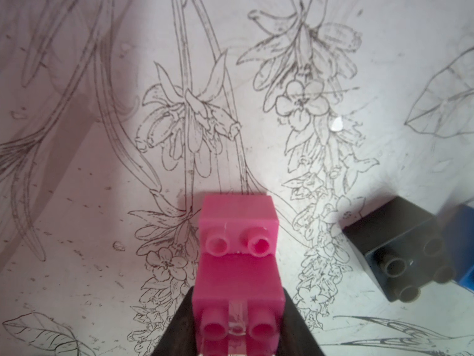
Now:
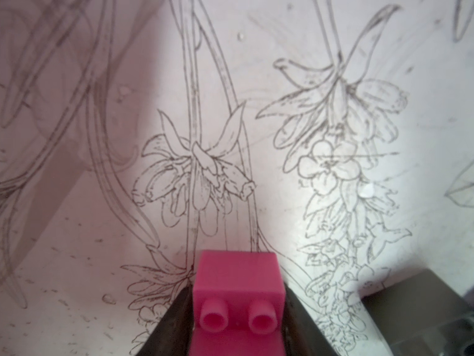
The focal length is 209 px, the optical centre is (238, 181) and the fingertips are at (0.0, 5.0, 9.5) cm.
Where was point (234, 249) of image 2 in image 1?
[227, 189]
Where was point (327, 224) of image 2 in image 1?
[306, 158]
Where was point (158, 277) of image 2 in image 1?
[162, 221]
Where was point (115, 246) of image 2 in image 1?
[123, 192]
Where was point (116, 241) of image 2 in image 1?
[123, 187]
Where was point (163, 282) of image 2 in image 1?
[166, 225]
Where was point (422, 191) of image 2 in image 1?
[384, 121]
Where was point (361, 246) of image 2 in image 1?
[337, 178]
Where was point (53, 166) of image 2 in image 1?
[66, 119]
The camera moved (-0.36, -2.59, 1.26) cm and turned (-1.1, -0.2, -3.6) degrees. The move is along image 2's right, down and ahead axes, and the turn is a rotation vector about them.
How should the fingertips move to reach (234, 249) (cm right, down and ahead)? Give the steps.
In image 1: (227, 189)
Lens distortion: small
Corrected for the turn = (227, 189) rotated by (1.1, 0.2, 3.6) degrees = (227, 184)
Parallax in y = 184 − 249 = -65 px
Pixels from centre = 184 − 181 = 3 px
Depth = (focal length × move down − pixels from centre × move ahead) ÷ parallax = (209 × (-2.59) − 3 × 1.26) ÷ (-65) = (-541.31 − 3.78) ÷ (-65) = -545.09 ÷ (-65) = 8.4 cm
Right of the camera = (x − centre x) × depth ÷ focal length = (234 − 238) × 8.4 ÷ 209 = -0.2 cm
Down from the camera = (y − centre y) × depth ÷ focal length = (249 − 181) × 8.4 ÷ 209 = 2.7 cm
Offset = (right, down, depth) − fingertips = (-0.2, 2.7, 8.4) − (0.0, 5.0, 9.5) = (-0.2, -2.3, -1.1) cm
Is that point where the fingertips would close? no
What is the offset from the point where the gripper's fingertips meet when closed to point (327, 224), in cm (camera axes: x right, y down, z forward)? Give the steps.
In image 1: (306, 158)
Lens distortion: small
Corrected for the turn = (306, 158) rotated by (1.1, 0.2, 3.6) degrees = (308, 158)
Parallax in y = 158 − 224 = -66 px
Pixels from centre = 158 − 181 = -23 px
Depth = (focal length × move down − pixels from centre × move ahead) ÷ parallax = (209 × (-2.59) − (-23) × 1.26) ÷ (-66) = (-541.31 − (-28.98)) ÷ (-66) = -512.33 ÷ (-66) = 7.8 cm
Right of the camera = (x − centre x) × depth ÷ focal length = (327 − 238) × 7.8 ÷ 209 = 3.3 cm
Down from the camera = (y − centre y) × depth ÷ focal length = (224 − 181) × 7.8 ÷ 209 = 1.6 cm
Offset = (right, down, depth) − fingertips = (3.3, 1.6, 7.8) − (0.0, 5.0, 9.5) = (3.3, -3.4, -1.7) cm
Is that point where the fingertips would close? no
